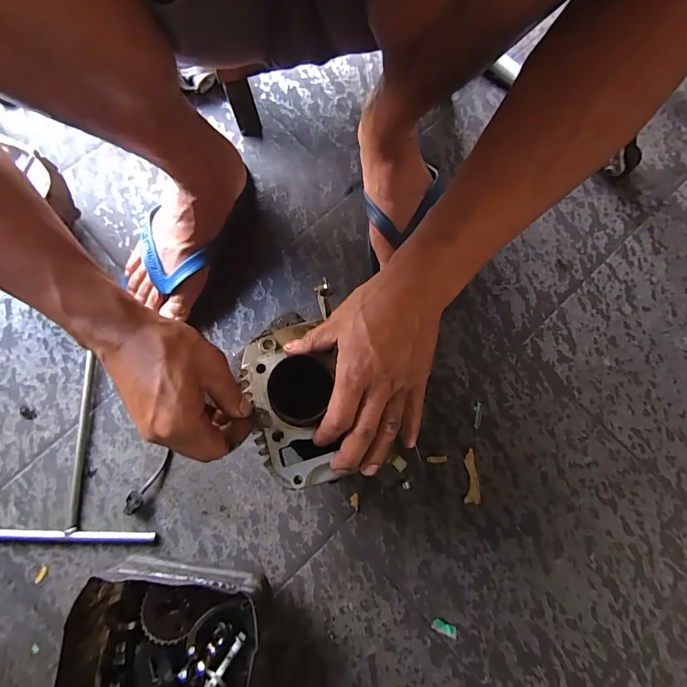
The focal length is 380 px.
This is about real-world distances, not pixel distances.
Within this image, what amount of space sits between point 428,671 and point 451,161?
1.998ft

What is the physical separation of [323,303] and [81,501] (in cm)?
35.3

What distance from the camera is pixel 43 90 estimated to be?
0.730 feet

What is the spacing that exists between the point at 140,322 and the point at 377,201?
302 mm

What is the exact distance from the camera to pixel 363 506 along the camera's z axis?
430 mm

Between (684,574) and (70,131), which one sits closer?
(684,574)

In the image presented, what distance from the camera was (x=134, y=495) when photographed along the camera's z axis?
417 mm

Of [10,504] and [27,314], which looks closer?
[10,504]

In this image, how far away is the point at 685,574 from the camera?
1.343 feet

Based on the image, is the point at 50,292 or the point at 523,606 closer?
the point at 50,292

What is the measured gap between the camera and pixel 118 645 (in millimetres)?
370

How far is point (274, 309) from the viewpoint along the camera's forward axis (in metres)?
0.48

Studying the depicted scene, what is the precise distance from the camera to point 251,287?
485mm

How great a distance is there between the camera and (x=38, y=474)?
0.44m

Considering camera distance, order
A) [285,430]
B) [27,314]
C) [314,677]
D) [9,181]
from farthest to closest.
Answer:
[27,314] > [314,677] > [285,430] > [9,181]

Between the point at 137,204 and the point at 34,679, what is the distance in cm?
55.4

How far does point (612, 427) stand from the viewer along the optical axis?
444 mm

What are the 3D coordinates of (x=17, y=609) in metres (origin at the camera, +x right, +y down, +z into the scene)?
(-0.350, 0.286, 0.406)

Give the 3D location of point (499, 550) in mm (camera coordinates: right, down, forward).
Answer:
(173, 229, 417)

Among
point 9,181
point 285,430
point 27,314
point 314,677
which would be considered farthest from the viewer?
point 27,314

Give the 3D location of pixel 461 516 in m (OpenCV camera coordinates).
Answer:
(0.133, 0.195, 0.425)

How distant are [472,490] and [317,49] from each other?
0.49 meters

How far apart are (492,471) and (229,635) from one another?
32.8 centimetres
